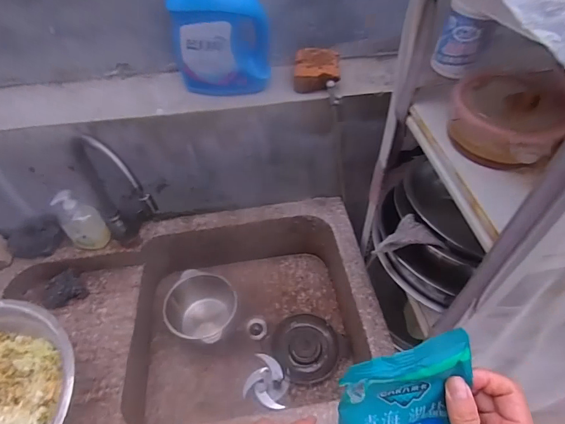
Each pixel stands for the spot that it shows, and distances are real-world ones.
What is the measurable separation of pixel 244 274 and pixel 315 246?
0.233m

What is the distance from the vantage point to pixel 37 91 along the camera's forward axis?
31.63 inches

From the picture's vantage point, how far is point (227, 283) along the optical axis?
3.304ft

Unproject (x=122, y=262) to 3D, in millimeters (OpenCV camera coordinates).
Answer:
(-421, 133, 984)

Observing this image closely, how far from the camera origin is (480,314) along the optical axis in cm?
48.2

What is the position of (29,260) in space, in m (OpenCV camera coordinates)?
(-0.641, 0.124, 0.946)

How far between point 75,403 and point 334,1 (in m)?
0.972

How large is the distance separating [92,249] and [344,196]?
0.677 metres

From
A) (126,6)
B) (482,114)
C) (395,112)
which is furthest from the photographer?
(126,6)

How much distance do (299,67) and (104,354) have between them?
2.437 ft

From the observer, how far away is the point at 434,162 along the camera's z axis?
544mm

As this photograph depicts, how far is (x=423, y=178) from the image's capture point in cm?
67.4

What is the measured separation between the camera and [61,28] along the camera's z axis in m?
0.754

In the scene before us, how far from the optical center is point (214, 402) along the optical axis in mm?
877

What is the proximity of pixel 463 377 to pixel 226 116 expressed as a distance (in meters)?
0.648

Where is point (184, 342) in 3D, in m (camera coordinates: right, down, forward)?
(-0.256, 0.342, 0.978)

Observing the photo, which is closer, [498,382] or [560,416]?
[498,382]

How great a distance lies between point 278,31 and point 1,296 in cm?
89.9

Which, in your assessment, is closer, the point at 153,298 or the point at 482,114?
the point at 482,114

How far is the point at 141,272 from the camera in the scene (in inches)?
38.74

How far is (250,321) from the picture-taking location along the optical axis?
99.3 centimetres

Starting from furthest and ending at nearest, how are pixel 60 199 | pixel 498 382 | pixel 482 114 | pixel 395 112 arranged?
pixel 60 199 > pixel 395 112 > pixel 482 114 > pixel 498 382

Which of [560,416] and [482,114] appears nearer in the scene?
[482,114]
